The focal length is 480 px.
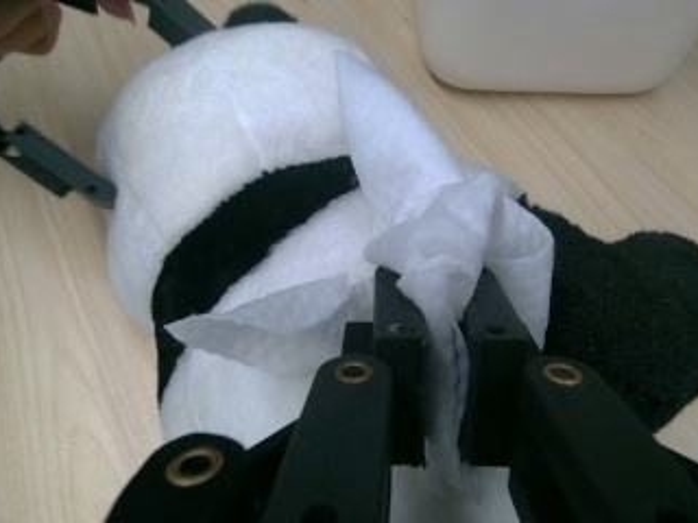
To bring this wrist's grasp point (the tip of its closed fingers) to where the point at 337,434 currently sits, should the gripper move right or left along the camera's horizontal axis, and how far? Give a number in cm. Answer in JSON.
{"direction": "left", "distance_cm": 1.8}

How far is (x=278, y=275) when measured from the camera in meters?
0.13

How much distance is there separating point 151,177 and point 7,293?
13.4 cm

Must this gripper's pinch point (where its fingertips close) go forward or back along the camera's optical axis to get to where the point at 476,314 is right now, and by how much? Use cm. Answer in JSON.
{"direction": "back", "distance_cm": 3.1}

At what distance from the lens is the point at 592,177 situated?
274 millimetres

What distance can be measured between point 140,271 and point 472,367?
0.14 metres

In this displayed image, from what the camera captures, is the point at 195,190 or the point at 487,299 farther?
the point at 195,190

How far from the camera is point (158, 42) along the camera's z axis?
13.23 inches

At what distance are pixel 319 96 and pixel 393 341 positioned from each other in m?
0.11

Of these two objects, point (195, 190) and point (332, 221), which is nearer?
point (332, 221)

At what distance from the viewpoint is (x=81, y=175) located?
17.3 centimetres

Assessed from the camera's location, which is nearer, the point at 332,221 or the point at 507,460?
the point at 507,460

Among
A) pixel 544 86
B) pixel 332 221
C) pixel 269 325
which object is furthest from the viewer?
pixel 544 86

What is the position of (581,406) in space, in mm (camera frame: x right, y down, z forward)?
(31, 19, 60)

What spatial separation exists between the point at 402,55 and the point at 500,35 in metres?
0.08

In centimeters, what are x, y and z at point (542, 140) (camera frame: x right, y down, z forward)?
(12.1, -7.6, 28.9)

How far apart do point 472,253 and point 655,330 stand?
0.215 feet

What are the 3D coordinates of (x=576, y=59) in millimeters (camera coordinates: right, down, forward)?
(137, -121, 275)

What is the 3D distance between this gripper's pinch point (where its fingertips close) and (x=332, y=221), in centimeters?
3.2

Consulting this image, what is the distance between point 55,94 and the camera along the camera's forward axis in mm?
312

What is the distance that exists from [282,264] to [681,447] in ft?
0.65

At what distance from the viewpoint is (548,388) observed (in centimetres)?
6.4

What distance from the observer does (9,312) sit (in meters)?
0.24

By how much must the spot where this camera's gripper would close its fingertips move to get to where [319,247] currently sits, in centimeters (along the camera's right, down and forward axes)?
(-2.4, -1.0, 1.4)

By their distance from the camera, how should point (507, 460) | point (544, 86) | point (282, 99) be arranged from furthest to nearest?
1. point (544, 86)
2. point (282, 99)
3. point (507, 460)

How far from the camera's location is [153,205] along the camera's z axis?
16.6 centimetres

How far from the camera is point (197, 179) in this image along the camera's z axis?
160 mm
